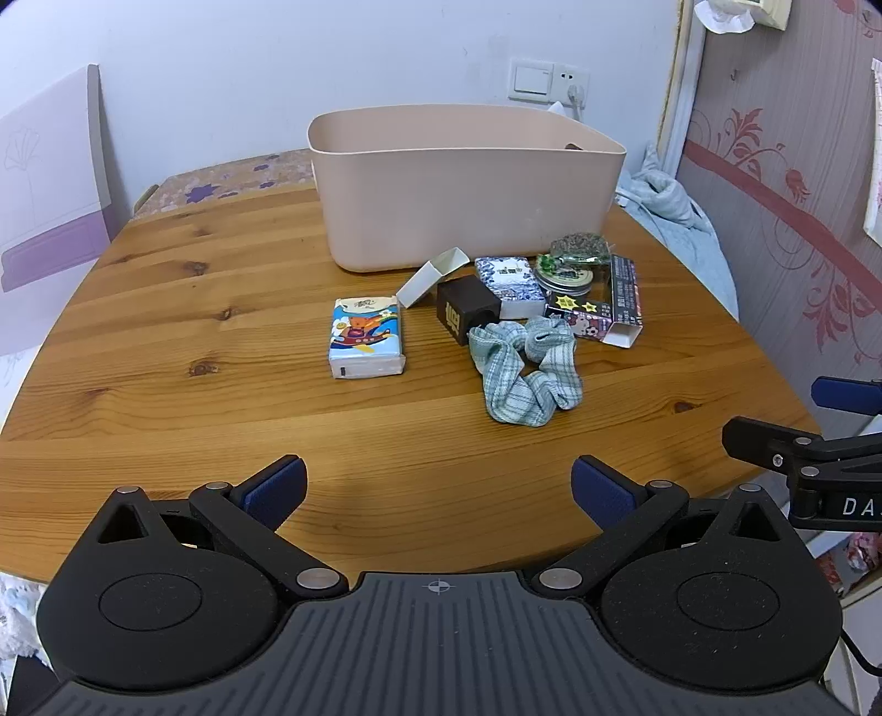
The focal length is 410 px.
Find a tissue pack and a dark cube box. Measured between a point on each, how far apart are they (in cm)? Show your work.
Tissue pack: pixel (365, 337), depth ≈ 27.0 cm
Dark cube box: pixel (466, 315), depth ≈ 28.0 cm
Gap across the image ≈ 6.9 cm
Depth gap = 28.0 - 27.0 = 1.0 cm
Distance = √(gap across the image² + depth gap²) = √(6.9² + 1.0²) = 7.0 cm
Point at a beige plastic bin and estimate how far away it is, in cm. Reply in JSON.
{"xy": [463, 188], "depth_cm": 30.3}
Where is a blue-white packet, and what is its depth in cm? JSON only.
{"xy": [510, 285], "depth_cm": 31.8}
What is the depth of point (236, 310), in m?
0.323
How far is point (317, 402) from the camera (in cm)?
25.8
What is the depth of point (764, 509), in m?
0.068
